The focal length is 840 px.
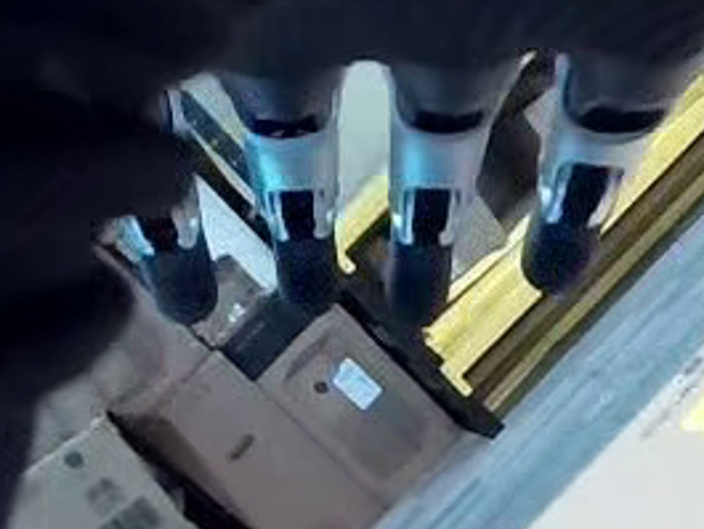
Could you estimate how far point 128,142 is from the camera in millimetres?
65

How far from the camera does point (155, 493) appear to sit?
1219 millimetres

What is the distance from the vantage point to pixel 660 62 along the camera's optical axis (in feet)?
0.346

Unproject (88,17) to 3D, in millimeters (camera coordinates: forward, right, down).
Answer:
(59, -18, -16)

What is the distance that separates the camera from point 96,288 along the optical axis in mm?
68

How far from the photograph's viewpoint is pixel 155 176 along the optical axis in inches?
2.77

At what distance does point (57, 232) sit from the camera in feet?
0.201

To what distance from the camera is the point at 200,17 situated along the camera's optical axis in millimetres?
67

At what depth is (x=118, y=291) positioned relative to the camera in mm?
74

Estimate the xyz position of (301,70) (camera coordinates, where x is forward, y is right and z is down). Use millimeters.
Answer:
(98, -6, -21)

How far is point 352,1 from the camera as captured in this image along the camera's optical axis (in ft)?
0.277

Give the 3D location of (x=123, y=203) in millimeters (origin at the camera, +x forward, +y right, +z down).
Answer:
(68, -18, -5)
